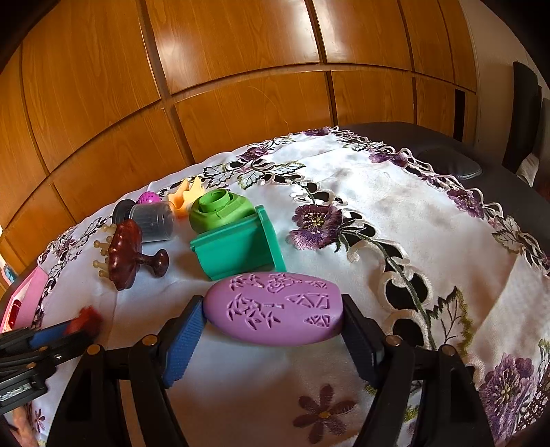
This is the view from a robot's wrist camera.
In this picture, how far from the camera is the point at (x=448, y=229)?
13.8 centimetres.
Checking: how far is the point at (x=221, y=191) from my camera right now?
About 18.6 centimetres from the camera.
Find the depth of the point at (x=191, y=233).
The camera is 21.1 centimetres from the point at (x=191, y=233).
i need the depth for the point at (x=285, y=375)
9.3 centimetres.
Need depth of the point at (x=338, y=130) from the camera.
Roughly 39.0 centimetres.
